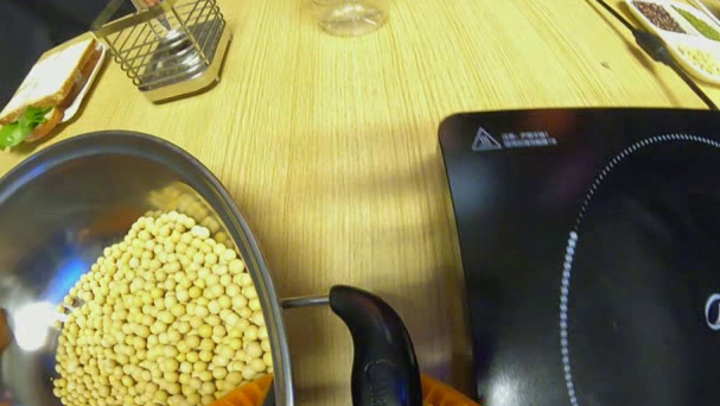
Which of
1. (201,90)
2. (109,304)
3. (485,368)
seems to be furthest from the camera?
(201,90)

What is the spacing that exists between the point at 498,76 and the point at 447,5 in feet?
0.36

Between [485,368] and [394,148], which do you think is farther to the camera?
[394,148]

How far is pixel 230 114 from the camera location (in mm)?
236

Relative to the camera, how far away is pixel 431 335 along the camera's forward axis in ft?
0.50

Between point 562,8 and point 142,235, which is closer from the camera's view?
point 142,235

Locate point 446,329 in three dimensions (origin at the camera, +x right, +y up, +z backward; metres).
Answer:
(0.038, -0.062, -0.153)

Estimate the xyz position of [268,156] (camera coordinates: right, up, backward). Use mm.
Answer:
(-53, 31, -213)

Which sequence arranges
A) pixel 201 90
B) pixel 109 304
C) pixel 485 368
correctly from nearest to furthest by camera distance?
pixel 485 368 < pixel 109 304 < pixel 201 90

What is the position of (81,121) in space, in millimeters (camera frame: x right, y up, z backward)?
(-245, 85, -261)

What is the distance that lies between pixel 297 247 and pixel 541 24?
27.4cm

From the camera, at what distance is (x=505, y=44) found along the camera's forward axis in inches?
9.54

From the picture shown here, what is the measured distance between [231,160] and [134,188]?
0.06 meters

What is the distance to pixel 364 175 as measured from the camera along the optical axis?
0.20m

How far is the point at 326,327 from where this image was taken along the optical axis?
0.532 feet

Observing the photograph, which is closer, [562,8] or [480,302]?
[480,302]

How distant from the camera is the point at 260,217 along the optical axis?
0.19 m

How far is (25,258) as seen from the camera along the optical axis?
0.16 metres

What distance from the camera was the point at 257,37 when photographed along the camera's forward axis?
28.3cm

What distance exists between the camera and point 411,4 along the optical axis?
283 mm

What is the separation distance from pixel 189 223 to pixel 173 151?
5.8 cm

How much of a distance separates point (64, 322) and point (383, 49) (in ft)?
0.97

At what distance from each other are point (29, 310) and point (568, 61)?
1.361 ft
